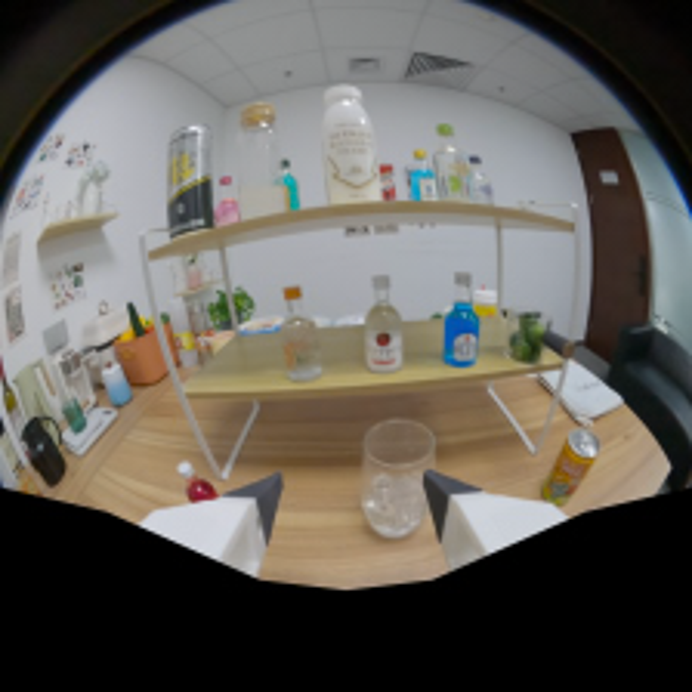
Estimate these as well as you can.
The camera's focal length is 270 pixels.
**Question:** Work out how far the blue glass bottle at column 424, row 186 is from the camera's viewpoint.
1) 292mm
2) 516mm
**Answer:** 1

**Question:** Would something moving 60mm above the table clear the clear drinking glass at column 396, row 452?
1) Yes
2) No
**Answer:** 2

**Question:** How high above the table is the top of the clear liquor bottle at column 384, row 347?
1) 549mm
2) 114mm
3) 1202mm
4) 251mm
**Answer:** 4

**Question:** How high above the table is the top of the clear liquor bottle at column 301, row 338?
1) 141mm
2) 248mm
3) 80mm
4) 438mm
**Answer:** 2

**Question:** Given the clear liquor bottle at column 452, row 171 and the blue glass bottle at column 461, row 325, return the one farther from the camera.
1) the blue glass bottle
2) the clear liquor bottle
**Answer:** 1

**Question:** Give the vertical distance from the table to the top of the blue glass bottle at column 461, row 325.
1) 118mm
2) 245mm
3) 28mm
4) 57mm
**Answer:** 2

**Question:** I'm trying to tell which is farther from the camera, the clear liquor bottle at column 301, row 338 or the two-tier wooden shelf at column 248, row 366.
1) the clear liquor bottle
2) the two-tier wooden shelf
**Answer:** 2

